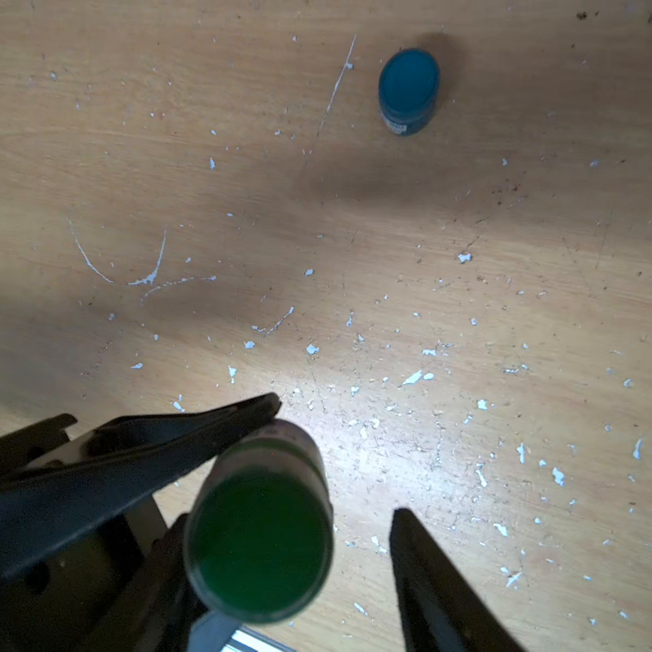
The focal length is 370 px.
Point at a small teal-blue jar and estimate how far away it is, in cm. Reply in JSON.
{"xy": [408, 85], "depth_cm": 20.3}
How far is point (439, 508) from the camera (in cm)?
25.6
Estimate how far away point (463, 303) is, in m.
0.238
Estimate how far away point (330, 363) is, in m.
0.267
